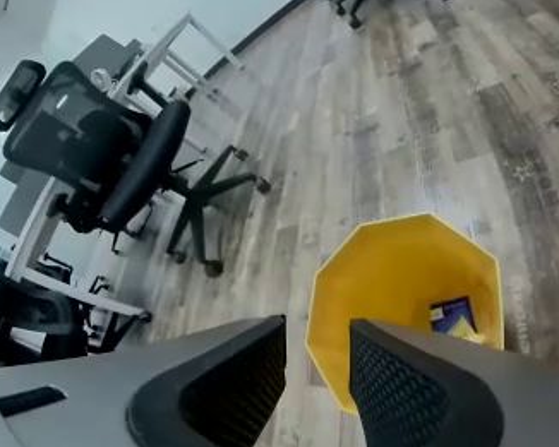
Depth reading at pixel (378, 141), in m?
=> The camera is 0.726 metres from pixel (378, 141).
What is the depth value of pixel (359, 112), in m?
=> Approximately 0.841 metres.
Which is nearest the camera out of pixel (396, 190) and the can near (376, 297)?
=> Closer: the can near (376, 297)
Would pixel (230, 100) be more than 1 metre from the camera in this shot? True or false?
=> true
